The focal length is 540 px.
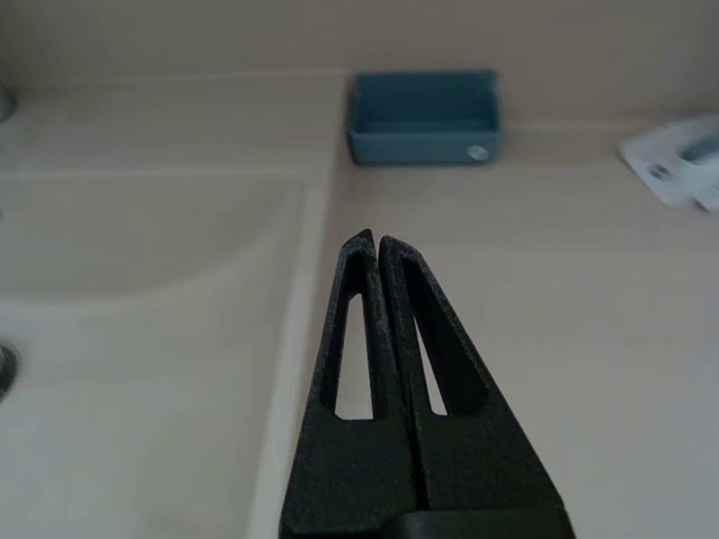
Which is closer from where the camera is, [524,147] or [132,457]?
[132,457]

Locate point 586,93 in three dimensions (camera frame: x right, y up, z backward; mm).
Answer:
(184, 143, -441)

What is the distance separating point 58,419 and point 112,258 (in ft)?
0.43

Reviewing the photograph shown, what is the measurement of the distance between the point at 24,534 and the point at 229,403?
0.518 ft

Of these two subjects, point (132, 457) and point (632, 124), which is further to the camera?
point (632, 124)

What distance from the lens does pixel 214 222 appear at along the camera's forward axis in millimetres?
407

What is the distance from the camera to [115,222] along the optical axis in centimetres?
41.7

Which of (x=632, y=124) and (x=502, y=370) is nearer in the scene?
(x=502, y=370)

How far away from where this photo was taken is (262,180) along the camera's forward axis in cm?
38.5

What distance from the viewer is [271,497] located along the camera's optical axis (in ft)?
0.87

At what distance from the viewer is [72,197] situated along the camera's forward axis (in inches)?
16.09

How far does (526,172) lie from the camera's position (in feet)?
1.45

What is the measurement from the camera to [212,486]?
335mm

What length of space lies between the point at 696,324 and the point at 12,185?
50.3cm

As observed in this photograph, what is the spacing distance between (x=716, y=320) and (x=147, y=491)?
0.39m

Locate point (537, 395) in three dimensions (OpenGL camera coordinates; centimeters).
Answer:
(11.1, -7.8, -33.6)

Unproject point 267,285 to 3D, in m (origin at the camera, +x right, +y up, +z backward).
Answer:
(-0.069, -0.012, -0.397)

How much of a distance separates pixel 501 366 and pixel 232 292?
0.676 feet

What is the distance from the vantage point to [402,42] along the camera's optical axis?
417 millimetres

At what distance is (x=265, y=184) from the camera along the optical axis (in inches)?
15.22

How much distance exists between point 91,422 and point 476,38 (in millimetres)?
406
